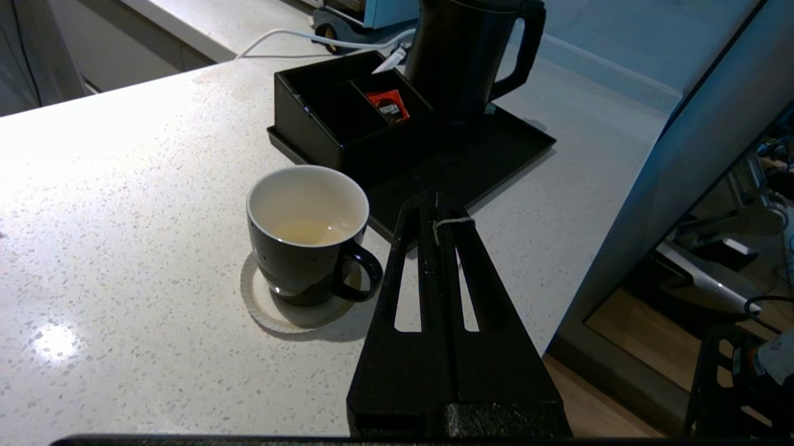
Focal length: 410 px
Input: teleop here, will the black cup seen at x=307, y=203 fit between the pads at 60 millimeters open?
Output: nope
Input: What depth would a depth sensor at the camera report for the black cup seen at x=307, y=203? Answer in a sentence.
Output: It's roughly 334 millimeters from the lens.
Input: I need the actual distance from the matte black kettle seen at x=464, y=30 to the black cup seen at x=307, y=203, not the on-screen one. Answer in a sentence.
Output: That's roughly 297 millimeters.
